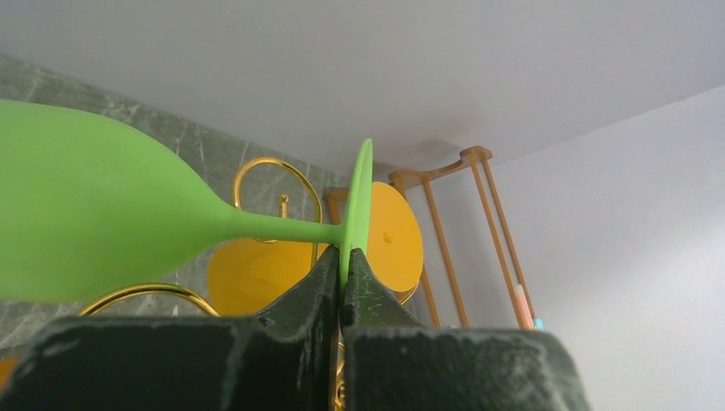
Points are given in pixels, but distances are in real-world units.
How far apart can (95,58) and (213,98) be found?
14.2 centimetres

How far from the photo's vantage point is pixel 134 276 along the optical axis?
0.14 meters

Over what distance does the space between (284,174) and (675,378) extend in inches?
31.50

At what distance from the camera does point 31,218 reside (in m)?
0.12

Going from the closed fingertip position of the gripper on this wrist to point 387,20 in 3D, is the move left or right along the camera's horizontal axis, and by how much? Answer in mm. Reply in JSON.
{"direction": "right", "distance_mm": 37}

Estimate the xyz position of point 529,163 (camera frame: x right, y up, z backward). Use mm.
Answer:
(395, 103, -863)

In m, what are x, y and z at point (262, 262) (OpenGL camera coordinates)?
(-0.077, -0.042, -0.284)

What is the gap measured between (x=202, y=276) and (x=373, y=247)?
353 mm

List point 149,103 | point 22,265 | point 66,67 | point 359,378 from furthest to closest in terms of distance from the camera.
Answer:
point 149,103 > point 66,67 > point 22,265 > point 359,378

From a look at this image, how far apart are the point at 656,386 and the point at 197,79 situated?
0.93 m

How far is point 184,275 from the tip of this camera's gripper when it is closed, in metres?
0.41

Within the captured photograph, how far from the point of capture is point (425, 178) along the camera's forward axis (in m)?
0.78

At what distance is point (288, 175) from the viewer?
2.279 ft

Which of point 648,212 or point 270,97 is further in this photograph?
point 648,212

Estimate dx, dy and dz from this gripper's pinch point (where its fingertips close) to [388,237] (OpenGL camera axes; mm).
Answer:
(24, -2, -98)

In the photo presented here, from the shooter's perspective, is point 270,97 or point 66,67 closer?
point 66,67

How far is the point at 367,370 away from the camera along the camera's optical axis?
0.03 m

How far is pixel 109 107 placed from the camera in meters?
0.47

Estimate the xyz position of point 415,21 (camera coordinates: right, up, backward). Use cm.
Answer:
(6.5, 22.3, -44.1)

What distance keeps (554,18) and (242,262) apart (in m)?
0.48

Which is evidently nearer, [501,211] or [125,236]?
[125,236]

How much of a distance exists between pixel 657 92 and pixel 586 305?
0.43m

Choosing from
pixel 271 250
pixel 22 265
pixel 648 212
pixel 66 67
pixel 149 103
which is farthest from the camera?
pixel 648 212

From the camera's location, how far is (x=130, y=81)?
465 millimetres

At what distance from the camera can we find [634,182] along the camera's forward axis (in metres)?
0.74

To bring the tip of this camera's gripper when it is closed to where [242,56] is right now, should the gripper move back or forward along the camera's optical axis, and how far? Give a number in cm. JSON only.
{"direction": "forward", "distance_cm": 30.6}

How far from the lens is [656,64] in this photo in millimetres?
591
